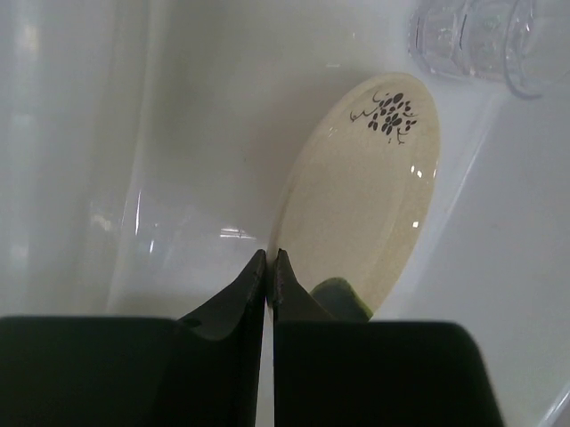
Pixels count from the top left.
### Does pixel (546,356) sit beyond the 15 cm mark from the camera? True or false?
True.

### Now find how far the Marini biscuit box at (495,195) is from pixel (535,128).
I'd need a view that shows the Marini biscuit box, and this one doesn't.

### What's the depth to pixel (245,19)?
17.1 cm.

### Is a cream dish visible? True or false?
True.

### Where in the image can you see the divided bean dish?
This image doesn't seem to have a divided bean dish in it.

